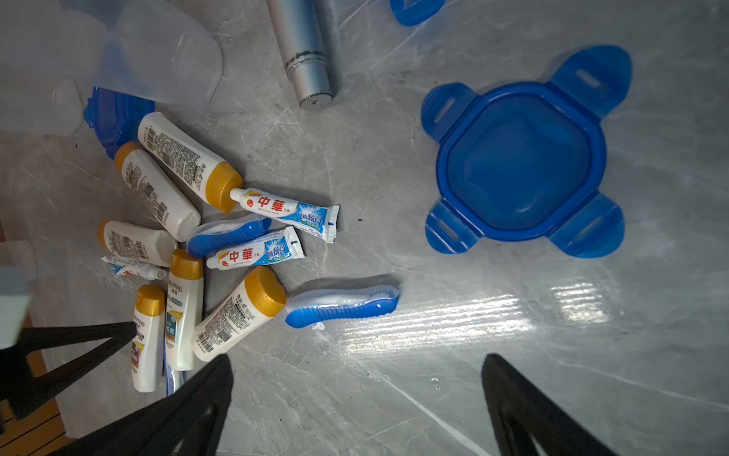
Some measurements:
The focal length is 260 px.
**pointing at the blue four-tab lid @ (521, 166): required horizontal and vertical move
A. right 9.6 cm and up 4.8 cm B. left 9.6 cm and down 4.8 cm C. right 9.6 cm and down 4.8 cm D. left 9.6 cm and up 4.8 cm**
A

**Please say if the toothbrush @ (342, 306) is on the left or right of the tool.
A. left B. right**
A

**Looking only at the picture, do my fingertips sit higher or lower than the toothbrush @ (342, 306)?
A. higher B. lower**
B

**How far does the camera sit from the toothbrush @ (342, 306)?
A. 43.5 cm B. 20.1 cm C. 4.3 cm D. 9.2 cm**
B

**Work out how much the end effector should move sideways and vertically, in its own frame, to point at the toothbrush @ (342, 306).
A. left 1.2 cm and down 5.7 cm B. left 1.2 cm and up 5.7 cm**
A

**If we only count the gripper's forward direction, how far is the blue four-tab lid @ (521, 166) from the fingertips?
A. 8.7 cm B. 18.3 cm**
A

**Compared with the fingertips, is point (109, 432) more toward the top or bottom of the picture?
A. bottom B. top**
A

